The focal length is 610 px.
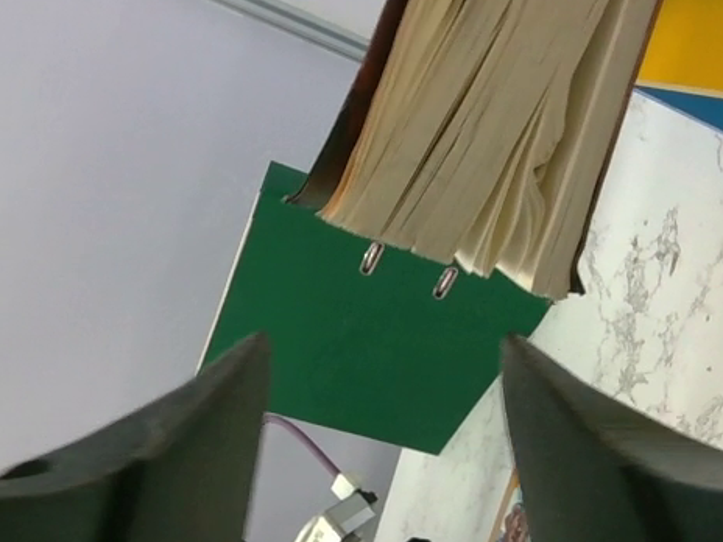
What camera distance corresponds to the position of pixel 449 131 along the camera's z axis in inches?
4.36

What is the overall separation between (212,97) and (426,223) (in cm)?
82.2

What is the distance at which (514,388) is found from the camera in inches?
5.04

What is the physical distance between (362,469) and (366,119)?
891 mm

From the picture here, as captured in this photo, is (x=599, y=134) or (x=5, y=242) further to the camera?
(x=5, y=242)

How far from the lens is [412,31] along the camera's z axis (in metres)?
0.10

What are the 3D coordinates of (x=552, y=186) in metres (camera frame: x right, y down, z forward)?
(0.037, -0.016, 0.115)

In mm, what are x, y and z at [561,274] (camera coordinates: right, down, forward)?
(40, 1, 119)

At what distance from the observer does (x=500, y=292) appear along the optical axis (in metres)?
0.62

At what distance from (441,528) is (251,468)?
64.0 cm

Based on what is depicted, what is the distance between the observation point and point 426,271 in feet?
1.97

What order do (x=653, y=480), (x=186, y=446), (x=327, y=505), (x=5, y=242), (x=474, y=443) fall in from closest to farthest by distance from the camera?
(x=653, y=480)
(x=186, y=446)
(x=474, y=443)
(x=5, y=242)
(x=327, y=505)

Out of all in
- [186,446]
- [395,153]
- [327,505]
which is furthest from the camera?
[327,505]

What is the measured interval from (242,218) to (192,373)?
231mm

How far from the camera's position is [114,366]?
857 mm

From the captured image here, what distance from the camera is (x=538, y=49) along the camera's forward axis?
10.7cm

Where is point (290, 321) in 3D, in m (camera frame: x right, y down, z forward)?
(-0.072, 0.052, 0.635)

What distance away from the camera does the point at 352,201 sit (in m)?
0.11

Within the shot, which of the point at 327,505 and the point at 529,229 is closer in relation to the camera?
the point at 529,229

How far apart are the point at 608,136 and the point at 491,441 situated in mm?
590

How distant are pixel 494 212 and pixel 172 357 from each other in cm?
82.1

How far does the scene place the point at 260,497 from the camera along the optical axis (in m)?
0.91
